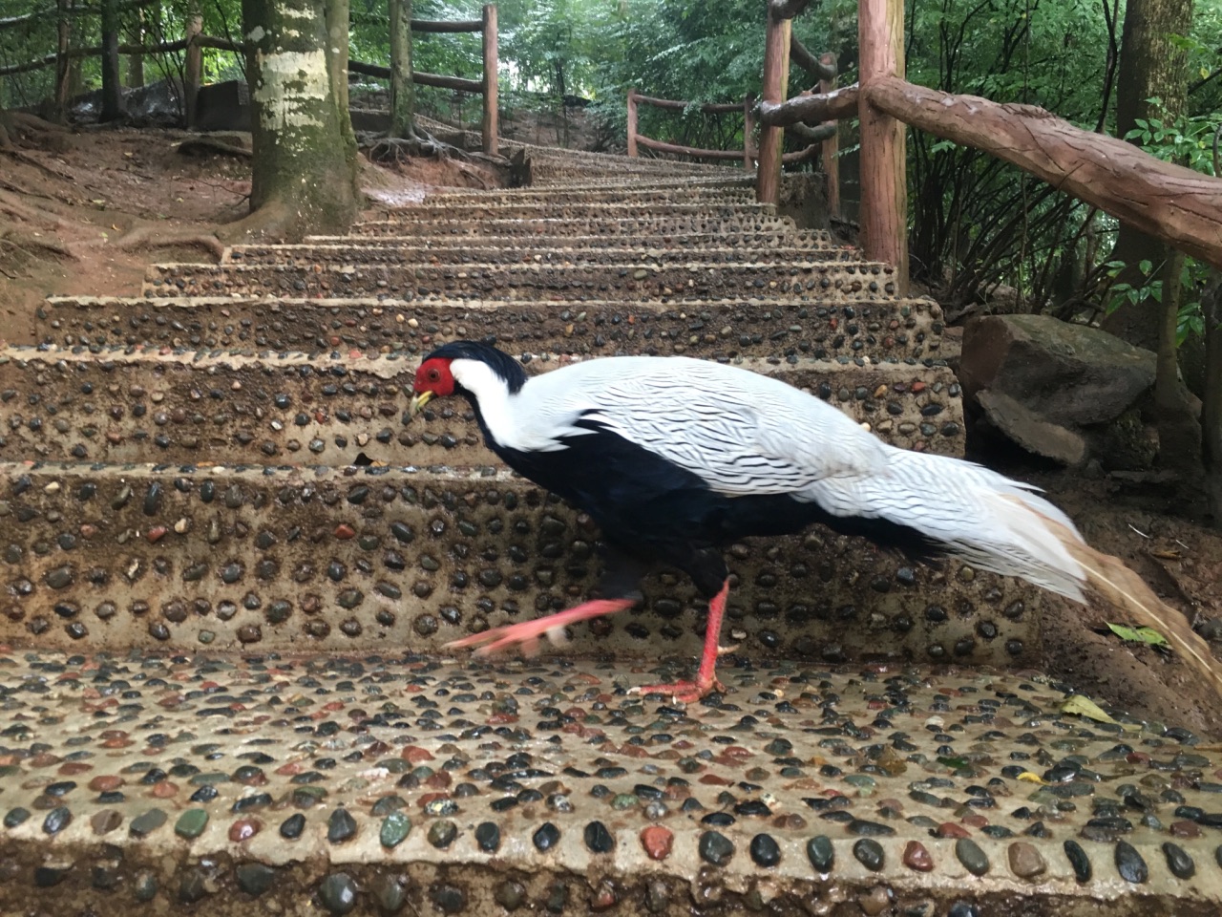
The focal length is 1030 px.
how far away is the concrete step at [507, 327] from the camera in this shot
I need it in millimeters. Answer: Approximately 1886 mm.
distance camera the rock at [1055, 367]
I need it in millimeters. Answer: Approximately 1879 mm.
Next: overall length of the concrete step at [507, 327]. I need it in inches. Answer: Approximately 65.0 in.
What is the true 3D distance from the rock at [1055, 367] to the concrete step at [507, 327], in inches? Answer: Approximately 39.4 in.
